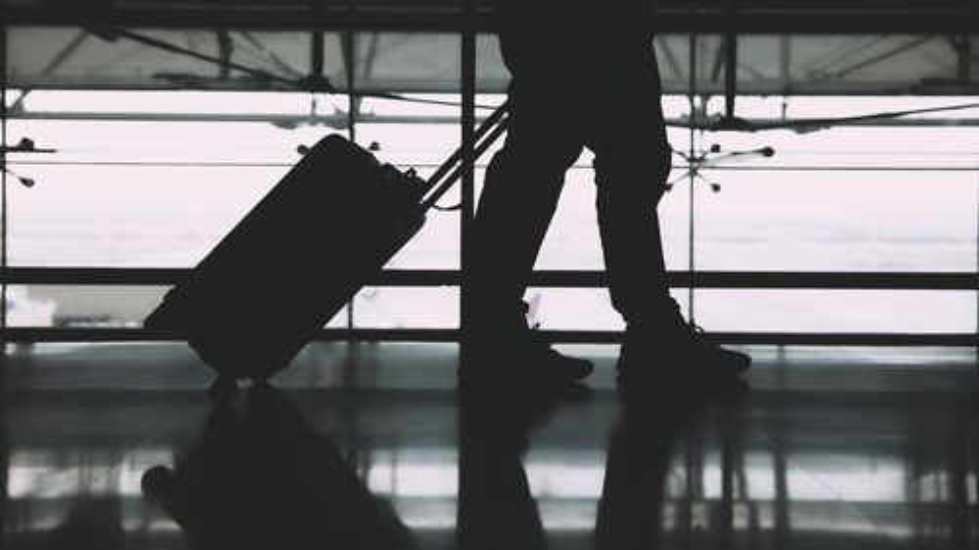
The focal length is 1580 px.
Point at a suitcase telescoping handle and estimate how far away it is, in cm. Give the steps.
Pixel: (455, 161)
Edges: (421, 208), (506, 104)
Apparent size = sqrt((506 - 421)**2 + (208 - 104)**2) = 134 px
Real size ~ 31.6 cm
Depth = focal length * real size / apparent size = 1580 * 31.6 / 134 = 372.6 cm
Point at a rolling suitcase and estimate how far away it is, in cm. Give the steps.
Pixel: (304, 255)
Edges: (190, 345), (504, 106)
Apparent size = sqrt((504 - 190)**2 + (345 - 106)**2) = 395 px
Real size ~ 86.8 cm
Depth = focal length * real size / apparent size = 1580 * 86.8 / 395 = 347.2 cm
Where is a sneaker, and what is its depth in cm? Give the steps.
Pixel: (676, 353)
Edges: (621, 349), (750, 361)
Apparent size = sqrt((750 - 621)**2 + (361 - 349)**2) = 130 px
Real size ~ 29.9 cm
Depth = focal length * real size / apparent size = 1580 * 29.9 / 130 = 363.4 cm
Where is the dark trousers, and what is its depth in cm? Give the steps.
Pixel: (553, 143)
Edges: (512, 318), (594, 36)
Apparent size = sqrt((594 - 512)**2 + (318 - 36)**2) = 294 px
Real size ~ 67.5 cm
Depth = focal length * real size / apparent size = 1580 * 67.5 / 294 = 362.8 cm
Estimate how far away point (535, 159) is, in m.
3.594
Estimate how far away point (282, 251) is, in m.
3.466
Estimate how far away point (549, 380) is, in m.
3.568
